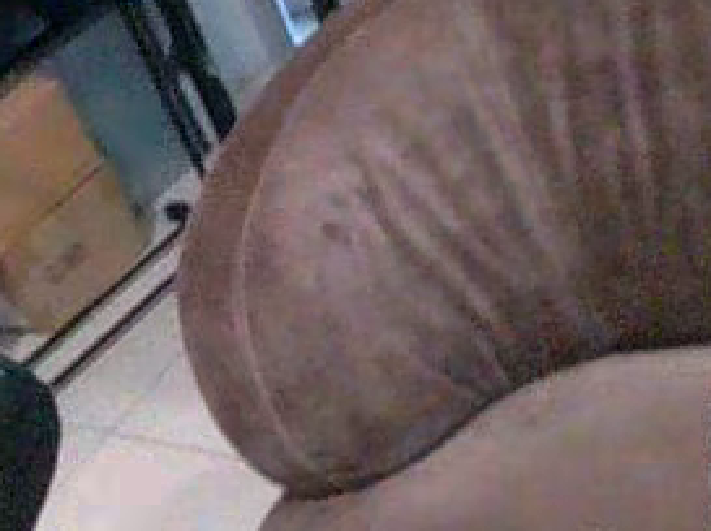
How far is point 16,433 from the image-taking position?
0.288ft

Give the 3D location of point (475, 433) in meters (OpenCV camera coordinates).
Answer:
(0.100, 0.142, 0.888)

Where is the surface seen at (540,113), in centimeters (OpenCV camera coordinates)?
(14.4, -11.7, 84.8)

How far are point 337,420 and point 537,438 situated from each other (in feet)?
0.523

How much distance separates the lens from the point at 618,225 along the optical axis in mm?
851

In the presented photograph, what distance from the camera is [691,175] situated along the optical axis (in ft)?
2.673

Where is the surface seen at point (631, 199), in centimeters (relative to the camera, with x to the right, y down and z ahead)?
(21.4, -5.0, 84.1)

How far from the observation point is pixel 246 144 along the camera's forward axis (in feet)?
2.841

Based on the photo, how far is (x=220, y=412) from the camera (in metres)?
0.854

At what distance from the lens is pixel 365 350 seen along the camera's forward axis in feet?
2.781

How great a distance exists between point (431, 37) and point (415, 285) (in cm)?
19.7

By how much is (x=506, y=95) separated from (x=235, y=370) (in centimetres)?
30.4

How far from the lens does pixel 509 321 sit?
0.893 meters

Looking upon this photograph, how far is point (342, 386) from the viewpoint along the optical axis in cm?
84.2

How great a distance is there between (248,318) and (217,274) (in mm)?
44

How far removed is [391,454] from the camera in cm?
87.5
